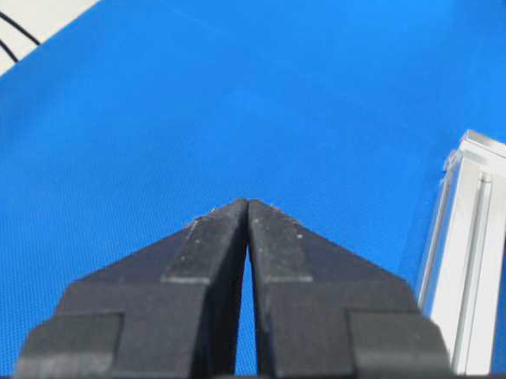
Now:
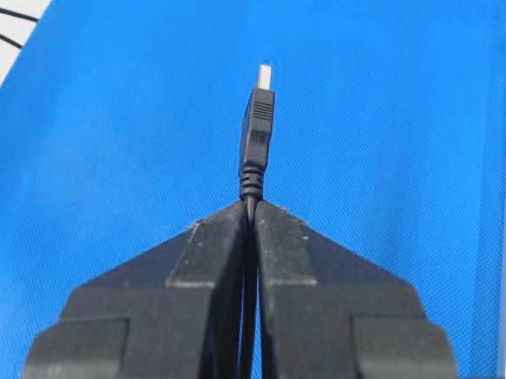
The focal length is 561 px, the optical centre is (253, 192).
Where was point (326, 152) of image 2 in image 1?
hidden
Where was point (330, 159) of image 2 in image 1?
hidden
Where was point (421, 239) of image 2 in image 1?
hidden
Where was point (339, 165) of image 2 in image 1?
hidden
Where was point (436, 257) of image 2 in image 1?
hidden
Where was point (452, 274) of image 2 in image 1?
hidden
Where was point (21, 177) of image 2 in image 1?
out of view
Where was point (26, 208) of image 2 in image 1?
out of view
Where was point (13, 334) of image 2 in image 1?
out of view
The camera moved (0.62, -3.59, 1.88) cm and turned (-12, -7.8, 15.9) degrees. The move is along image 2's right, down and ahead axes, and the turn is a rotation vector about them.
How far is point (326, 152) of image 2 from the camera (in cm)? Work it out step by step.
In image 1: hidden, so can't triangulate
Estimated depth ≈ 25.8 cm
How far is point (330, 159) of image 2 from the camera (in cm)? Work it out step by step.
In image 1: hidden, so can't triangulate
Estimated depth ≈ 25.6 cm
